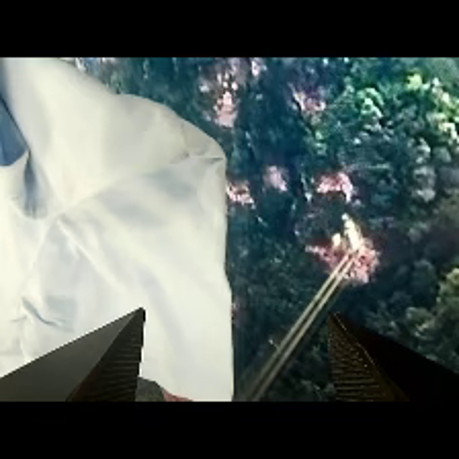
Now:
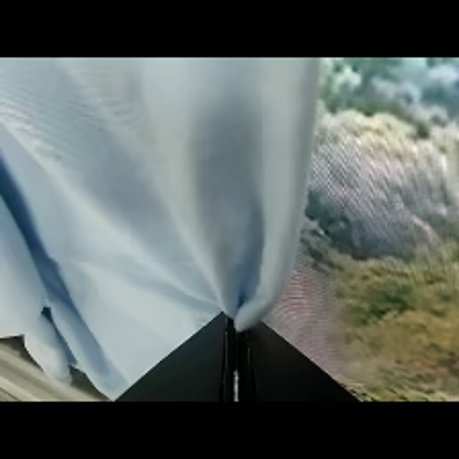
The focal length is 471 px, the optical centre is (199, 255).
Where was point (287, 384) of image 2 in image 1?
on the gripper
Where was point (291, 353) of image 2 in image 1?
on the gripper
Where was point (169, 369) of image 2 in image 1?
on the gripper
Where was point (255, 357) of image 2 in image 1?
on the gripper
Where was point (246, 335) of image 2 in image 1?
on the gripper
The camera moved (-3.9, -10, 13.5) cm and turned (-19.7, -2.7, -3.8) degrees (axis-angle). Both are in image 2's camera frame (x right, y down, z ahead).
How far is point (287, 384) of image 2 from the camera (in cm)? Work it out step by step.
Match in image 1: it moves with the camera, so can't triangulate
Estimated depth ≈ 10.7 cm
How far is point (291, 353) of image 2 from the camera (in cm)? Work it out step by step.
Match in image 1: it moves with the camera, so can't triangulate
Estimated depth ≈ 12.5 cm
